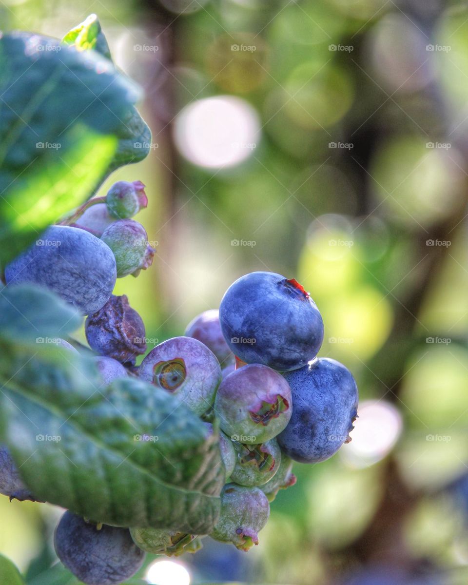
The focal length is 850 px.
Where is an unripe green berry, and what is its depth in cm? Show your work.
Location: (165, 541)
Opposite edges: (131, 537), (201, 546)
Apparent span = √((201 − 131)² + (546 − 537)²) = 71 px
Real span ≈ 1.0 cm
Distance from the camera = focal length × real span / apparent span = 850 × 1.0 / 71 = 12.0 cm
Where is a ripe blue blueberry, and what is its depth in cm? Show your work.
Location: (68, 267)
Opposite edges: (18, 255), (114, 279)
Apparent span = √((114 − 18)² + (279 − 255)²) = 99 px
Real span ≈ 1.4 cm
Distance from the camera = focal length × real span / apparent span = 850 × 1.4 / 99 = 12.0 cm
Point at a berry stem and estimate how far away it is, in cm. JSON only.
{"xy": [81, 210], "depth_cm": 13.5}
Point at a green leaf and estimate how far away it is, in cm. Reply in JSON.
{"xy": [88, 37], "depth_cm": 12.6}
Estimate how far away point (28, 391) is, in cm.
10.0
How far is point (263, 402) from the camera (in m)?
0.121
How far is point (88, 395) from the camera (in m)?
0.100
